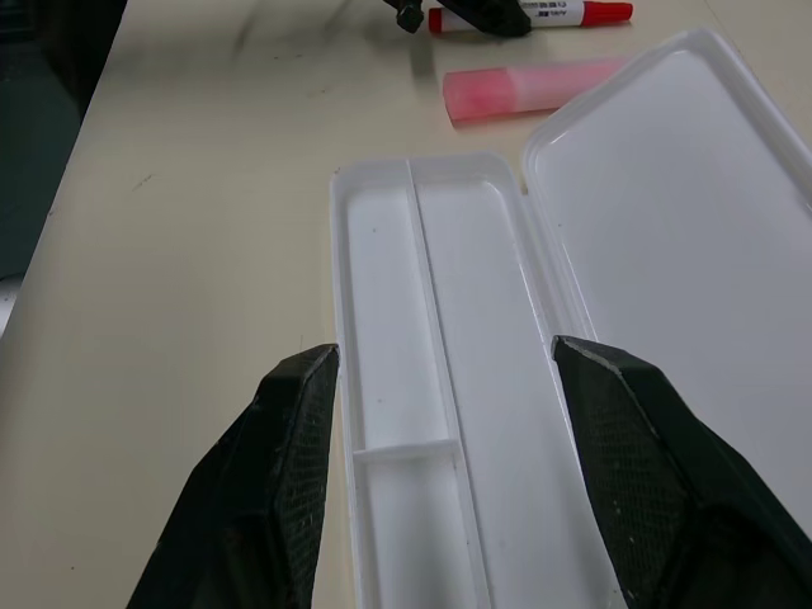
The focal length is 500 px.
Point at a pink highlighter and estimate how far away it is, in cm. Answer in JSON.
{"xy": [477, 94], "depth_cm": 25.7}
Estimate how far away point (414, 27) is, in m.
0.279
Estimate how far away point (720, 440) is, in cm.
6.6
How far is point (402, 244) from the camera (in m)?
0.221
